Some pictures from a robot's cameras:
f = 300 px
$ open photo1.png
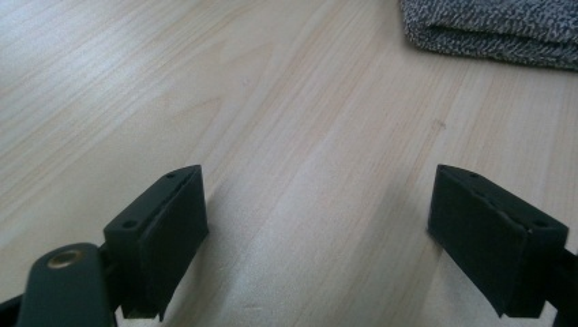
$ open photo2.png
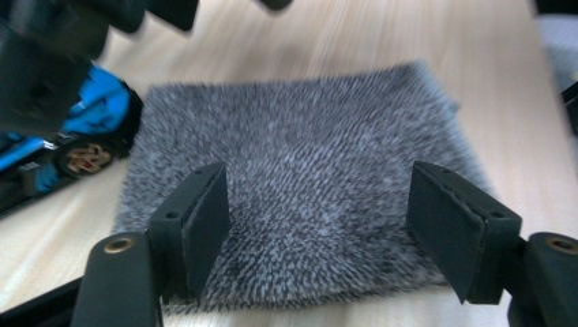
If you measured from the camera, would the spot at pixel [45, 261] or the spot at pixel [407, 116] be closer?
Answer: spot at pixel [45, 261]
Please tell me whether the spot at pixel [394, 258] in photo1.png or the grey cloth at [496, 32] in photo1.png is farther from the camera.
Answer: grey cloth at [496, 32] in photo1.png
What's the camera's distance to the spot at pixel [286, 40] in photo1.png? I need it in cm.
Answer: 15.2
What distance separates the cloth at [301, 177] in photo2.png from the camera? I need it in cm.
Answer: 13.5
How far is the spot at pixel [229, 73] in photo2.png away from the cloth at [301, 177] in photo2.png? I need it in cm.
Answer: 9.3
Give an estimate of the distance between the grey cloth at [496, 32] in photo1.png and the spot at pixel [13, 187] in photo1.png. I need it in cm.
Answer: 21.0
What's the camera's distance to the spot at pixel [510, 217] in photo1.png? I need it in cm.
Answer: 6.3
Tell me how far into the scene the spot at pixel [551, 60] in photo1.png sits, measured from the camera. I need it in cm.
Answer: 13.7
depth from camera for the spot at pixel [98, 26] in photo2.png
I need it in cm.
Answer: 8.7
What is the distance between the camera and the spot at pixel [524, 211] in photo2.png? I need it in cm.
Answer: 14.1
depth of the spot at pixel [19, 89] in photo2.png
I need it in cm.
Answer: 9.5
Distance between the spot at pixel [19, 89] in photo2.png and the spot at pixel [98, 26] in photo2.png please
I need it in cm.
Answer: 3.5
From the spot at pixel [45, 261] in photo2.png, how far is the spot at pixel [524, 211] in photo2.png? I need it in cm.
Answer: 21.8
